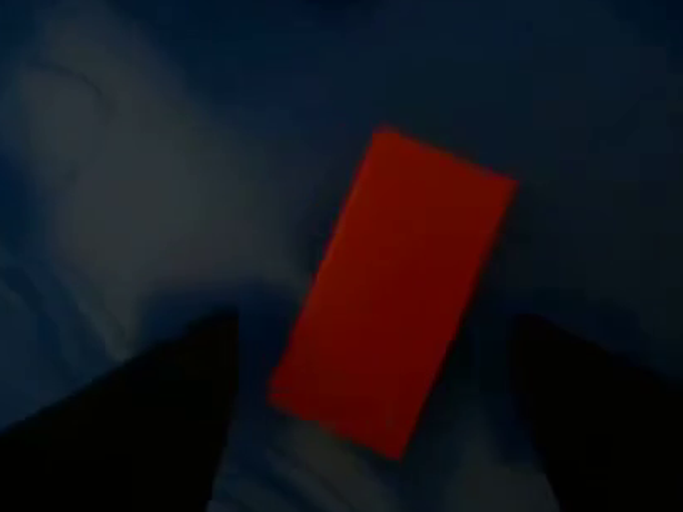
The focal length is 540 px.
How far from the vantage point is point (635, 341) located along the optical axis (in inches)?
4.69

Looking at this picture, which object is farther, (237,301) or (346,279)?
(237,301)

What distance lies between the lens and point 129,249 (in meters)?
0.125

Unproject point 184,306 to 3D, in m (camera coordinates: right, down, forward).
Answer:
(-0.036, 0.011, 0.122)

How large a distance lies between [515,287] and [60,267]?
10.4 centimetres

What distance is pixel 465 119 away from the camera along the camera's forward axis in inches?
4.65

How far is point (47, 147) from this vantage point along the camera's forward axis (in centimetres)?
12.5

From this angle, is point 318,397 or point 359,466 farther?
point 359,466

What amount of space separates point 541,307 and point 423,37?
2.58 inches

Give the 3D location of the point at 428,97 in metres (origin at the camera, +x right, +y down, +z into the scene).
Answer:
(0.019, -0.035, 0.119)

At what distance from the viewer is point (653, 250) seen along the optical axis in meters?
0.119

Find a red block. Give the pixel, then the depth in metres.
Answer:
(394, 294), 0.096 metres

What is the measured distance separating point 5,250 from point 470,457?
117 millimetres

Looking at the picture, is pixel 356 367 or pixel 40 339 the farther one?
pixel 40 339

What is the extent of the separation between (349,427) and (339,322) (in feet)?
0.061

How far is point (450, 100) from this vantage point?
119mm

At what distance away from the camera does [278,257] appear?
12.3 cm

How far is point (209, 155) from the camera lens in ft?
0.405
